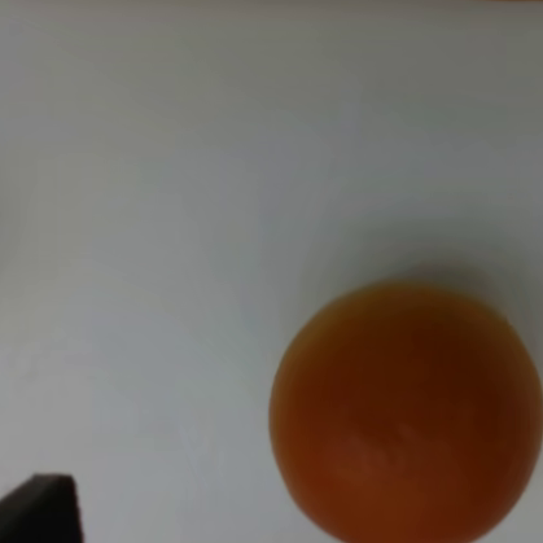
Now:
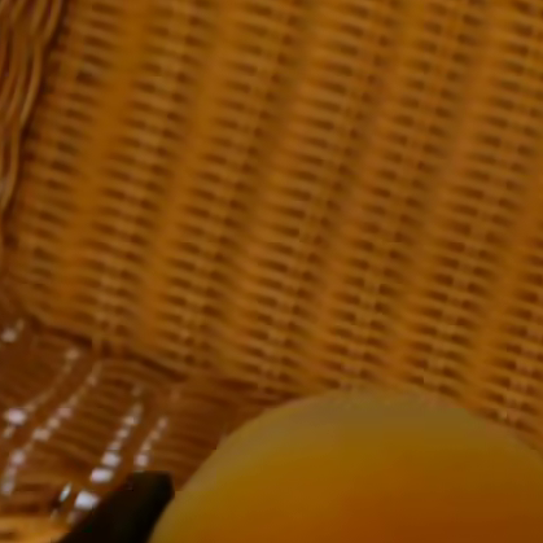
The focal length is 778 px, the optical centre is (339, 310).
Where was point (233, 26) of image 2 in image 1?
out of view
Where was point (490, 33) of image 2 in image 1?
out of view
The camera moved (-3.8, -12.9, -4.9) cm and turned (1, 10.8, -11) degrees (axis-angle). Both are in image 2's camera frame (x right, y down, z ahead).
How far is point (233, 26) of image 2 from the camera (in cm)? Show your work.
Match in image 1: out of view, so can't triangulate
Estimated depth: about 23.4 cm
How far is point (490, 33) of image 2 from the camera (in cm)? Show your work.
Match in image 1: out of view, so can't triangulate
Estimated depth: about 23.7 cm
